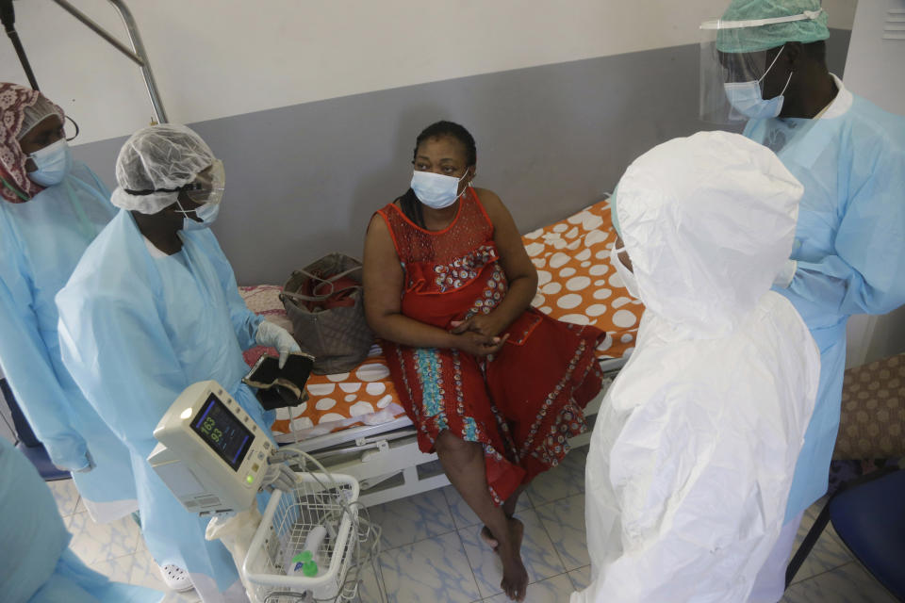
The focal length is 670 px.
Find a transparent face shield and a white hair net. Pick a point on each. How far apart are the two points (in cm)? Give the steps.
Transparent face shield: at (739, 66), depth ≈ 152.2 cm
White hair net: at (158, 167), depth ≈ 142.4 cm
Offset in the image plane ≈ 129.3 cm
Depth offset = 152.2 - 142.4 = 9.8 cm
Distance = √(offset in the image plane² + depth offset²) = √(129.3² + 9.8²) = 129.7 cm
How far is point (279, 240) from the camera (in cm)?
257.1
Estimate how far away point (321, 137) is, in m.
2.42
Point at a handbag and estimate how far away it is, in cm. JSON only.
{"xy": [329, 313], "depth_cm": 202.7}
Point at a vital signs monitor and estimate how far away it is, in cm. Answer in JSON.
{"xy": [210, 450], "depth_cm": 120.3}
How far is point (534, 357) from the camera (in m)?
1.98
